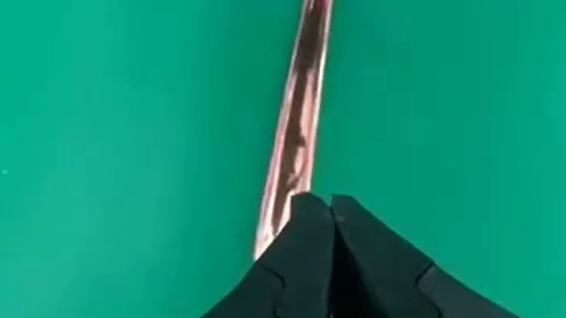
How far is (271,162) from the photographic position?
7.33 inches

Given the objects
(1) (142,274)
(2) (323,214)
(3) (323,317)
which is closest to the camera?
(3) (323,317)

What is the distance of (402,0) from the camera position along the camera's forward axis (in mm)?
209

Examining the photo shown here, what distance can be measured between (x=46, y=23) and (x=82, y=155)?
0.05 m

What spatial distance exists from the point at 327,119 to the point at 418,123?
0.114 feet

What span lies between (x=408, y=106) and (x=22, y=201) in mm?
138

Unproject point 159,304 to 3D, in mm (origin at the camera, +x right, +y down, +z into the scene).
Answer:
(-39, 46, 170)

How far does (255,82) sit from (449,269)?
0.10 m

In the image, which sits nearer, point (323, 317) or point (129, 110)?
point (323, 317)

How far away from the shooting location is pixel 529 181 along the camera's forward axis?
0.20 meters

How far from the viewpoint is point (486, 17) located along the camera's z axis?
0.21 meters

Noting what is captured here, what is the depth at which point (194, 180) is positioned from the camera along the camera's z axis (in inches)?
7.13

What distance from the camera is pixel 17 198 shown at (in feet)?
0.56

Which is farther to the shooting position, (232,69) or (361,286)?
(232,69)

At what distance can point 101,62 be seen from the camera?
0.614 ft

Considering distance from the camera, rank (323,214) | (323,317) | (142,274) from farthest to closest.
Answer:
(142,274) → (323,214) → (323,317)

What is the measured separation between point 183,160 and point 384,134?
0.239 ft

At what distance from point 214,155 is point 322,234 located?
104mm

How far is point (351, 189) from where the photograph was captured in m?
0.19

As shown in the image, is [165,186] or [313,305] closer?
[313,305]

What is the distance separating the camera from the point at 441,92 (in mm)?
201

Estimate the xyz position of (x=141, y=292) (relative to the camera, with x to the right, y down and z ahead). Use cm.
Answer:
(-4.5, 4.2, 17.0)

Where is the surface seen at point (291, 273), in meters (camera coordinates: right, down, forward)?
(0.001, 0.015, 0.071)
